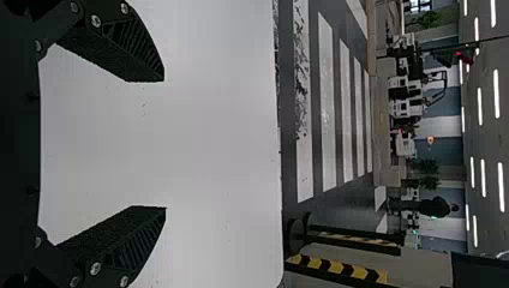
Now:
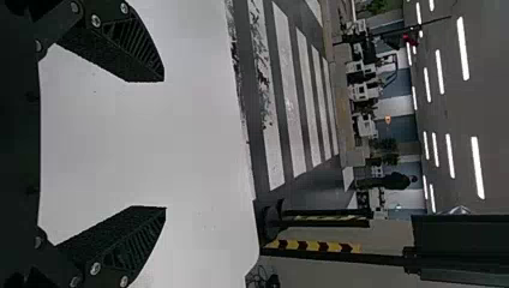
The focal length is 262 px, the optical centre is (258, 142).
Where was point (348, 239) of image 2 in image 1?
[375, 265]
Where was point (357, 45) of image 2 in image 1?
[403, 59]
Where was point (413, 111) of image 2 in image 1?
[460, 133]
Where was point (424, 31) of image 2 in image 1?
[481, 49]
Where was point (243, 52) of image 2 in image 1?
[284, 61]
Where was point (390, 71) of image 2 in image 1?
[438, 89]
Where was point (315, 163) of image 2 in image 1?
[346, 179]
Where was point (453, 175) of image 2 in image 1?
[502, 209]
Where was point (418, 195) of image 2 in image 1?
[458, 225]
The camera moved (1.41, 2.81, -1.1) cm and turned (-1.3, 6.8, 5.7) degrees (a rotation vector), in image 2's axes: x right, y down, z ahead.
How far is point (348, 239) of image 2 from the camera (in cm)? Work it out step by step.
In image 1: (375, 265)
Lens distortion: small
Without the rotation = (375, 265) rotated by (1.3, -6.8, -5.7) degrees = (349, 242)
Shift in y = 242 - 239 = 3 px, too small to triangulate
Depth ≈ 236.3 cm
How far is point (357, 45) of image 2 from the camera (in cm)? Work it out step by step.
In image 1: (403, 59)
Lens distortion: small
Without the rotation = (403, 59) rotated by (1.3, -6.8, -5.7) degrees = (357, 45)
Shift in x = 357 - 357 = 0 px, too small to triangulate
Depth ≈ 845.1 cm
